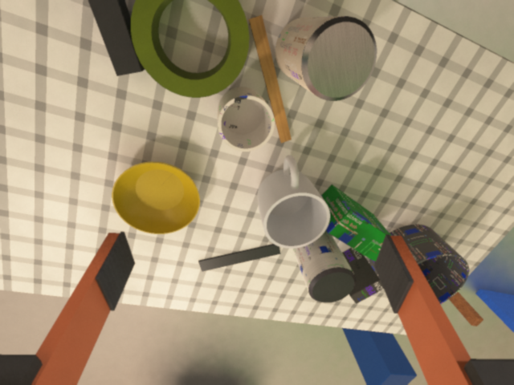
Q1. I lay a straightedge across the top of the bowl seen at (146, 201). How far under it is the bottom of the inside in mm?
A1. 28 mm.

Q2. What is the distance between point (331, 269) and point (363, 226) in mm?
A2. 80 mm.

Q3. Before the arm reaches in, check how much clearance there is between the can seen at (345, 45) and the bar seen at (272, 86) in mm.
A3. 4 mm.

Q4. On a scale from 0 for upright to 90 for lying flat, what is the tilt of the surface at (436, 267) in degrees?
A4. 0°.

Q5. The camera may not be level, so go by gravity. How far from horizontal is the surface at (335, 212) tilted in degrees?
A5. 90°.

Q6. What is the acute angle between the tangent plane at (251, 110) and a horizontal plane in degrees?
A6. 0°.

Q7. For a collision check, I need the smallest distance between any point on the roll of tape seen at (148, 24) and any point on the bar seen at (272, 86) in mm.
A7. 7 mm.

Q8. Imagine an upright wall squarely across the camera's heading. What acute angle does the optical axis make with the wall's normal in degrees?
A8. 59°.

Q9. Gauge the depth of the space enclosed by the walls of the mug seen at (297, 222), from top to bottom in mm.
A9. 71 mm.

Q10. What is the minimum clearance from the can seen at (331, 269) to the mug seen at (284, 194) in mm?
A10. 11 mm.

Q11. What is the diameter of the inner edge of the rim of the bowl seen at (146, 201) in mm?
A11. 108 mm.

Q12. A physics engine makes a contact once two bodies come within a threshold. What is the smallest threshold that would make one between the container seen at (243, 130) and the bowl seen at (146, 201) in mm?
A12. 70 mm.

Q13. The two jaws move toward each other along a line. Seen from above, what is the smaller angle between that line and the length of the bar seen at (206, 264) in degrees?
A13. 10°.

